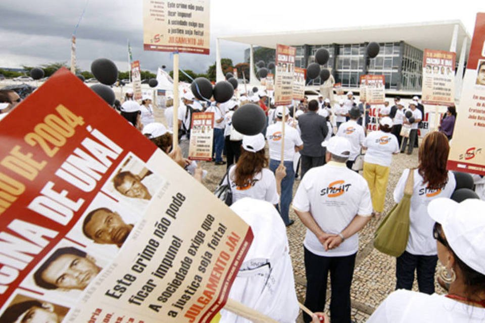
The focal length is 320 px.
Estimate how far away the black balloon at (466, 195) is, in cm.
289.8
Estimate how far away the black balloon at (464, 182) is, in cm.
316.2
